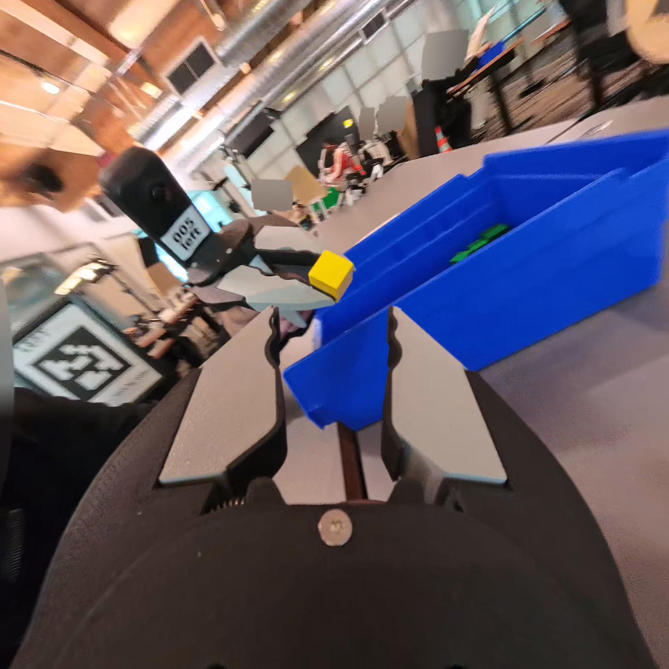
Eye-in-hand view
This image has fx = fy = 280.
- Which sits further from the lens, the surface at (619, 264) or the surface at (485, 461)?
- the surface at (619, 264)
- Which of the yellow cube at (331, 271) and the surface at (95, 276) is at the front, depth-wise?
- the yellow cube at (331, 271)
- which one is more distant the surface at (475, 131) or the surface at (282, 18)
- the surface at (475, 131)
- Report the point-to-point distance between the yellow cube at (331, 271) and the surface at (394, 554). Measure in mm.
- roughly 142 millimeters
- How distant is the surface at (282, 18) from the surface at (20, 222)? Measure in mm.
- roughly 4291 millimeters
